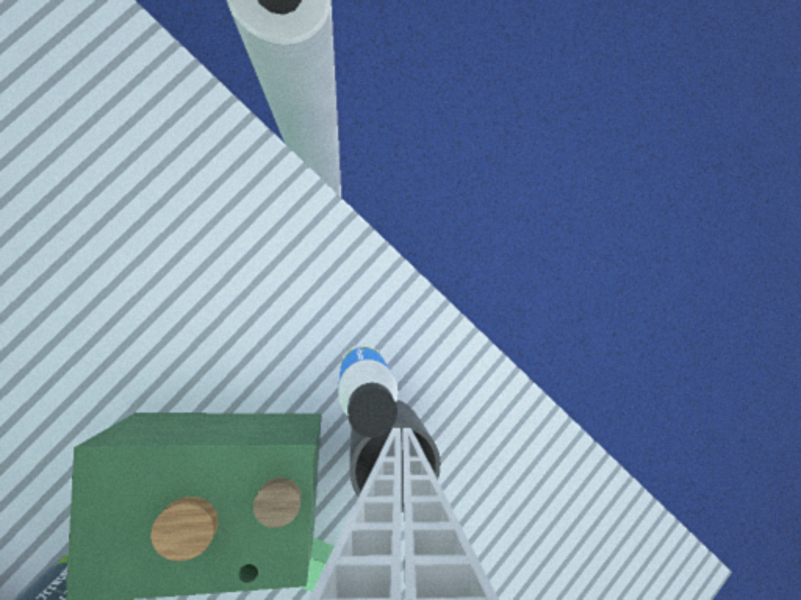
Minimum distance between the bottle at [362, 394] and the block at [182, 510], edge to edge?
roughly 1.5 inches
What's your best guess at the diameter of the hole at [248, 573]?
roughly 0.6 inches
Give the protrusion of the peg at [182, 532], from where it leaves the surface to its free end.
roughly 0.3 inches
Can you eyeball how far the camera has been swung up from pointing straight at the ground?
roughly 9 degrees
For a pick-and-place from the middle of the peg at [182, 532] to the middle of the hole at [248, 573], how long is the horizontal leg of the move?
roughly 2.3 inches
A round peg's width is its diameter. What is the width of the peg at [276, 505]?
roughly 1.3 inches
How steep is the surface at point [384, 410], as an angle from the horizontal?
roughly 0 degrees
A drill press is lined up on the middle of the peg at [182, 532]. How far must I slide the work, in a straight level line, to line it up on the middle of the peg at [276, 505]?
roughly 2.5 inches
